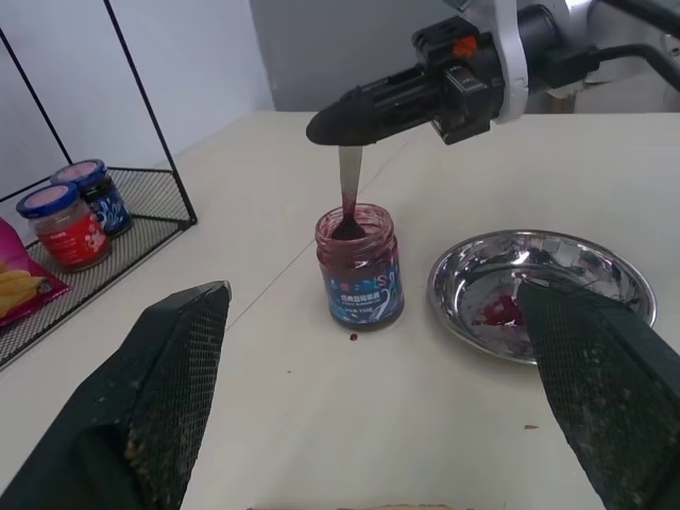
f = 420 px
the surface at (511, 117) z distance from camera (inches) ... 9
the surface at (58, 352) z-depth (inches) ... 13
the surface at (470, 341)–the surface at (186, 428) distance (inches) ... 8
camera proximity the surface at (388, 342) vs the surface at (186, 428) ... surface at (186, 428)
